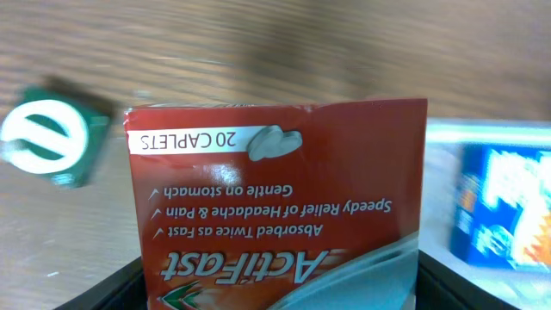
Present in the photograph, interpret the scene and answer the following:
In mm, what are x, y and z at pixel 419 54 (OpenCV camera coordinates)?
(130, -93, 254)

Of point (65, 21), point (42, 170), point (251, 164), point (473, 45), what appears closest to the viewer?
point (251, 164)

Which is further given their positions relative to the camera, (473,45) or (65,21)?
(473,45)

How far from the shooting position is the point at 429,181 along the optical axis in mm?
257

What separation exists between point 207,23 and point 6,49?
171 millimetres

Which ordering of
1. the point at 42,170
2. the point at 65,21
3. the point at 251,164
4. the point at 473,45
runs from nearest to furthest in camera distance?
1. the point at 251,164
2. the point at 42,170
3. the point at 65,21
4. the point at 473,45

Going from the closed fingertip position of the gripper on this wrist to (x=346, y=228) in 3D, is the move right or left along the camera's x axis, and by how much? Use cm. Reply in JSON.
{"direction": "right", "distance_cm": 1.7}

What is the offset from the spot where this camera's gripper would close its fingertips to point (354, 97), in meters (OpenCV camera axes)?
(0.070, -0.086, 0.157)

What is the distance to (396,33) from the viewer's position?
252 mm

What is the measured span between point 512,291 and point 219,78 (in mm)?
340

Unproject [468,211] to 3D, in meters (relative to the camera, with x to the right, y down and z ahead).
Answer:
(0.164, 0.048, 0.239)

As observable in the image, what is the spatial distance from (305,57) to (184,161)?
212 millimetres

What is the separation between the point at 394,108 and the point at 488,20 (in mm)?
283

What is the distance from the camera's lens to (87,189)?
0.797 feet

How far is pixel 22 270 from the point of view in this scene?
242 mm

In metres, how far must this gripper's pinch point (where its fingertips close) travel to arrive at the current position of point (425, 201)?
0.21

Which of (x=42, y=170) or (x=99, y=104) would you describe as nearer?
(x=42, y=170)

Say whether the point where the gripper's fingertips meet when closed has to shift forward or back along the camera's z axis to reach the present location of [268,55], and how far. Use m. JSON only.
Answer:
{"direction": "forward", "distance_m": 0.152}

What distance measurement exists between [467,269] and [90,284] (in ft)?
1.13

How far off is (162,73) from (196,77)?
30mm

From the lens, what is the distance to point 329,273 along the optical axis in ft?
0.22

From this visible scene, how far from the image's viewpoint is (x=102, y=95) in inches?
9.47

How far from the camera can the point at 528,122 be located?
0.861 ft

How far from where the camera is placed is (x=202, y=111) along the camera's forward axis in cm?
6.0

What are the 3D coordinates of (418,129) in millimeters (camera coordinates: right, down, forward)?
(32, -6, 63)

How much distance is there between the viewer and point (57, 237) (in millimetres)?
243
